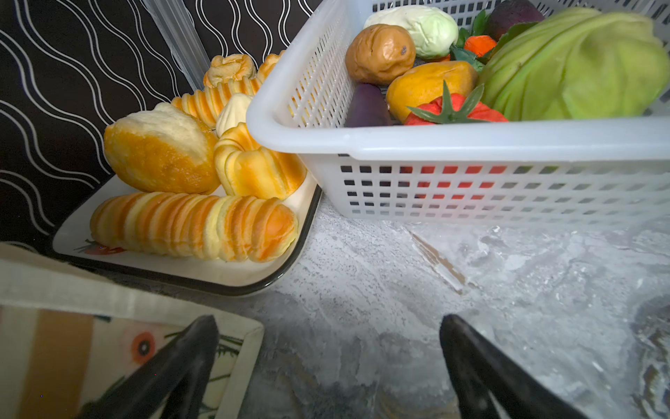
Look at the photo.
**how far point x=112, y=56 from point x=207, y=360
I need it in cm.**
37.4 centimeters

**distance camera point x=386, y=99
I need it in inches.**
9.4 inches

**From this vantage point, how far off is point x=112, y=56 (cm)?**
29.3 centimeters

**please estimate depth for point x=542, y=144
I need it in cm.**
8.0 centimeters

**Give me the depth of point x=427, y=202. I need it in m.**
0.148 meters

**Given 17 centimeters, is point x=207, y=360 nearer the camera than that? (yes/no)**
yes

